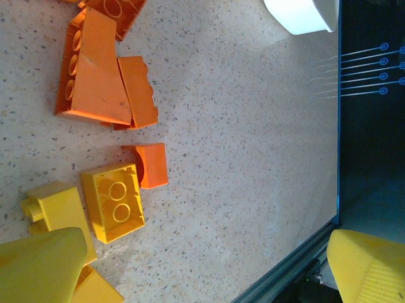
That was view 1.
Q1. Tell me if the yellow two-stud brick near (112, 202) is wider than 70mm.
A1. No.

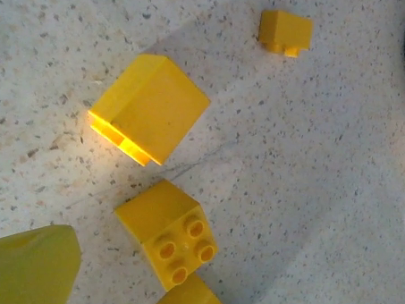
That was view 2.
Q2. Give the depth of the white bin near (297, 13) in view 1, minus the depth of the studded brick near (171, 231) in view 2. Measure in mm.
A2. 179

